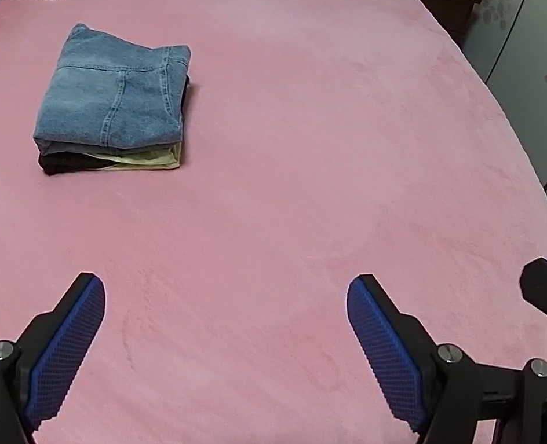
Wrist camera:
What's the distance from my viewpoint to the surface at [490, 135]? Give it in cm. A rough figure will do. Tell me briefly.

Relative to the camera, the surface at [490, 135] sits at a depth of 73 centimetres.

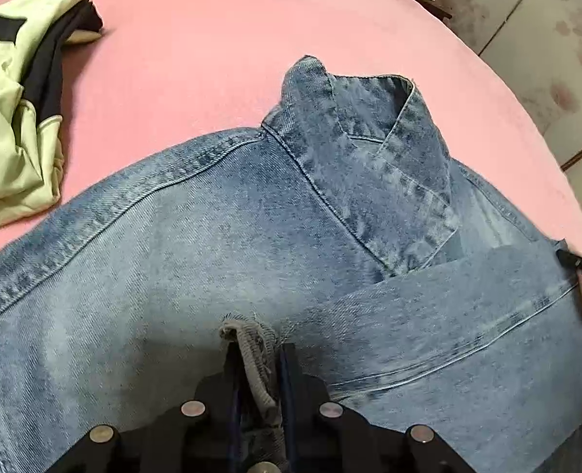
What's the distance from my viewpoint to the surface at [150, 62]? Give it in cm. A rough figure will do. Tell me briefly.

Relative to the camera, the surface at [150, 62] sits at a depth of 19 centimetres.

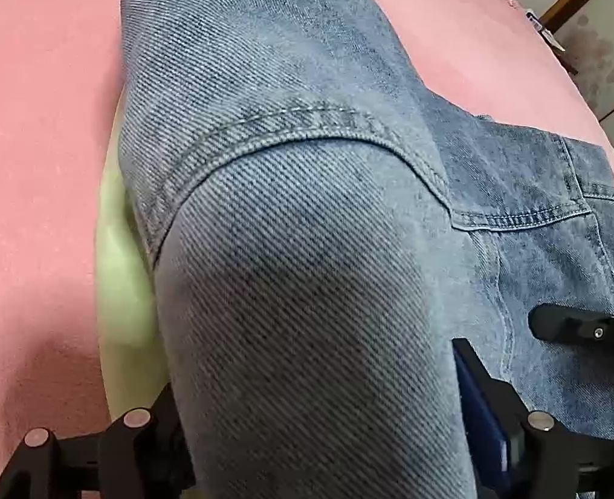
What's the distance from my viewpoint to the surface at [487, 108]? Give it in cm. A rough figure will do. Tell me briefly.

Relative to the camera, the surface at [487, 108] sits at a depth of 39 centimetres.

